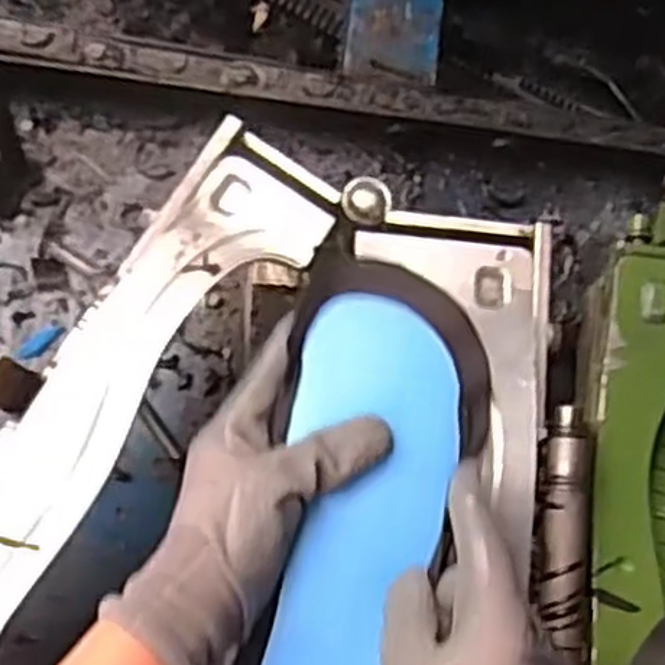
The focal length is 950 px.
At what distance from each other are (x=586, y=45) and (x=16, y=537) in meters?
1.25

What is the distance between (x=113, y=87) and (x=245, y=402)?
0.33 metres

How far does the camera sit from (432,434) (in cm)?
47.4

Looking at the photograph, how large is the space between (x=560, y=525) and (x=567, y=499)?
0.01 m

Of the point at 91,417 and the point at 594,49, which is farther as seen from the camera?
the point at 594,49

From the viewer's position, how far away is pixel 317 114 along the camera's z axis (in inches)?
28.82

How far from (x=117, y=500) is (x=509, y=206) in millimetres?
354

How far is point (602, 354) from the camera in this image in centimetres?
53.0

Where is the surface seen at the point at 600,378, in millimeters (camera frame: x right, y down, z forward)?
(152, 26, 529)

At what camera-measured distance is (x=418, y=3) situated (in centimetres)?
85.9

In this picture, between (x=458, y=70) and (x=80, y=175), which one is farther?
(x=458, y=70)

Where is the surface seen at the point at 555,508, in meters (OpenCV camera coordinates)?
(0.119, 0.093, 0.491)

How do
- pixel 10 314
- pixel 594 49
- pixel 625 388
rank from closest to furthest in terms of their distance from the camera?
1. pixel 625 388
2. pixel 10 314
3. pixel 594 49

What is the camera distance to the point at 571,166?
0.73 m

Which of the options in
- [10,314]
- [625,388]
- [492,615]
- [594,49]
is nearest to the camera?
[492,615]

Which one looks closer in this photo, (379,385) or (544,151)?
(379,385)

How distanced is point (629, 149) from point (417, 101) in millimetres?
165

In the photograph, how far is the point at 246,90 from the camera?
2.325 feet

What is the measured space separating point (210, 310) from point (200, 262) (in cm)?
16.3

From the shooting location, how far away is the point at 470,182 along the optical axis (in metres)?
0.72

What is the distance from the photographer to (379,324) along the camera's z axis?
19.46 inches

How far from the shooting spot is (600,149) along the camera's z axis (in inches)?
28.64

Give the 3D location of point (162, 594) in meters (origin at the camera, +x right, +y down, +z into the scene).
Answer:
(-0.074, 0.115, 0.416)
